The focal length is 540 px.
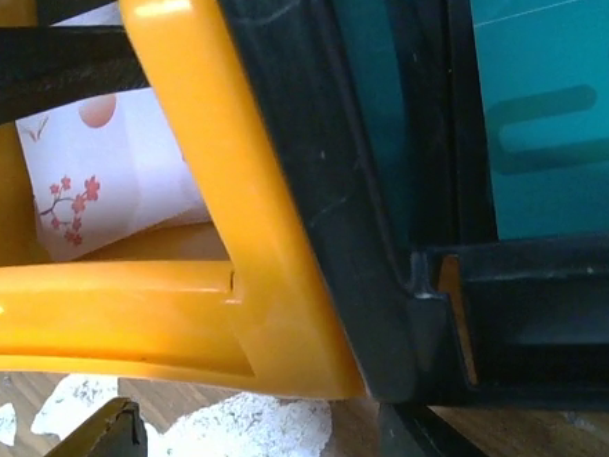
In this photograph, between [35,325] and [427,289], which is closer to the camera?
[427,289]

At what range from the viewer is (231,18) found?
0.157 feet

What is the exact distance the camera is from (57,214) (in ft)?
0.448

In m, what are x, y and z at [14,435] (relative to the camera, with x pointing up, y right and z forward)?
(-0.061, -0.086, 0.151)

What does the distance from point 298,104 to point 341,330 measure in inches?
1.45

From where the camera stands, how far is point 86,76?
0.098 metres

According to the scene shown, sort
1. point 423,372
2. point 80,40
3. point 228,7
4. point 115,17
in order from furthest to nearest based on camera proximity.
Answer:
point 115,17
point 80,40
point 423,372
point 228,7

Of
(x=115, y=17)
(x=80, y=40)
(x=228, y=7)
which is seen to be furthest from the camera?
(x=115, y=17)

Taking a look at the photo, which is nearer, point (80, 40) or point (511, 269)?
point (511, 269)

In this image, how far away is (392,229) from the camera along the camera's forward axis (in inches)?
2.43

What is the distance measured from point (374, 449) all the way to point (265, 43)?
0.295 ft

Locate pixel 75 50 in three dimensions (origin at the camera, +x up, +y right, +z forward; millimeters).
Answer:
(33, -42, 96)

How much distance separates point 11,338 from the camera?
0.355 ft

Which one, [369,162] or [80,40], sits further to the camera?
[80,40]

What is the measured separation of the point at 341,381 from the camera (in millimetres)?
83

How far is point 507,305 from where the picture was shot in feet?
0.211

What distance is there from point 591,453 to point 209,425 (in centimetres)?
7.9

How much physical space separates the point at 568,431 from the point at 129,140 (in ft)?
0.371

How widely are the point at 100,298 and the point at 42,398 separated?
80 mm

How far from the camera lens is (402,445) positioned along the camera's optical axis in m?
0.085

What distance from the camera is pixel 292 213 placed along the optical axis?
63mm

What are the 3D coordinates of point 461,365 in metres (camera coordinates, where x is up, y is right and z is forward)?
(-0.018, 0.020, 0.071)
